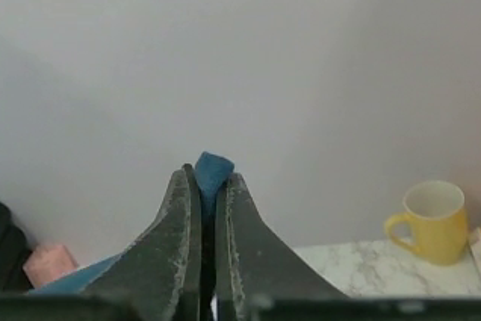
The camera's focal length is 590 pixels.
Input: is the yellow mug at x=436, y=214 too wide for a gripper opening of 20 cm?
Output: No
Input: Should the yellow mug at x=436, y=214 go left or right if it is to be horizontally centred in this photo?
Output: Left
